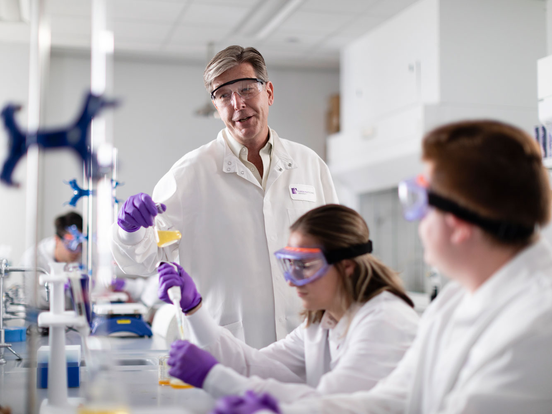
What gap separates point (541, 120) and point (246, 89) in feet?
6.30

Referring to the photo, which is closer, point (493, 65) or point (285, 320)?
point (285, 320)

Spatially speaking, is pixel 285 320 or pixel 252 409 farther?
pixel 285 320

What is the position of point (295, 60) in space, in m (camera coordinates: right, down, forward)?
(0.21, -1.64, 6.14)

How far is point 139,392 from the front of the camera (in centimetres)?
151

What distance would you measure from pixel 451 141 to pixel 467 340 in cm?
36

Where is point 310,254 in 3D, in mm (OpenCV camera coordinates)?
(87, 119, 1379)

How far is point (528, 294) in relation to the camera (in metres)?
0.97

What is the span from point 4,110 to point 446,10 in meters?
3.66

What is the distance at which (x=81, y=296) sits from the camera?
51.0 inches

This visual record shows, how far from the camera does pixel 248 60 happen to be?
6.74 feet

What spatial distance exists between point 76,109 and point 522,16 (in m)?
4.28

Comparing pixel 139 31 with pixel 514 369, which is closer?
pixel 514 369

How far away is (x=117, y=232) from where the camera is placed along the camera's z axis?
6.30 ft

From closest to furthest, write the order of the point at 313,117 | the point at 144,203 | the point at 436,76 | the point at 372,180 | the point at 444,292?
the point at 444,292
the point at 144,203
the point at 436,76
the point at 372,180
the point at 313,117

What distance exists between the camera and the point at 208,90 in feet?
7.01

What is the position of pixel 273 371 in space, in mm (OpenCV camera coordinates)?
(-7, 482, 1607)

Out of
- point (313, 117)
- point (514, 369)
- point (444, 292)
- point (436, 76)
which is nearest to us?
point (514, 369)

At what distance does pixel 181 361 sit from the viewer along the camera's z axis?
1.25m

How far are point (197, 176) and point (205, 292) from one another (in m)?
0.44

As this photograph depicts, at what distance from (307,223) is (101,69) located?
25.7 inches

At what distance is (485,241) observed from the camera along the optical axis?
100cm

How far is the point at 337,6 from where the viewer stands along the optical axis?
4.62 metres
